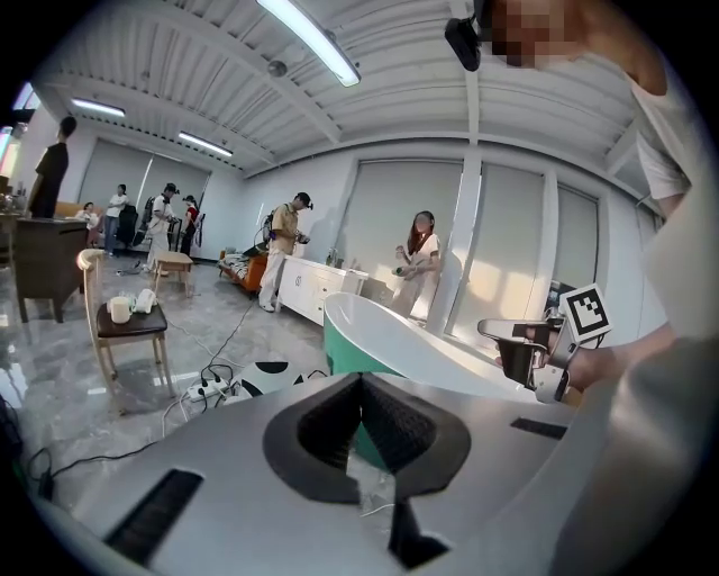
How far away from the viewer does pixel (424, 183) sit? A rough figure will do.
2.0 m.
What's the camera depth reading for pixel (506, 224)? A rough figure will do.
1.5 m.
From this vantage point, how far off is pixel (355, 219)? A rough figure will do.
2.4 m.
Could you work out the distance between pixel (355, 219) and pixel (424, 183)? A rough figure will do.
1.1 m.
What's farther from the viewpoint: pixel (371, 276) or pixel (235, 150)?
Pixel (235, 150).
Camera distance of pixel (401, 208)? A rough figure will do.
2.1 m.
Along the viewing direction, how far away is pixel (471, 159)? A rough figure will do.
1.5 m.
What distance separates pixel (235, 150) from pixel (471, 159)? A rough figure will do.
4.7 m.
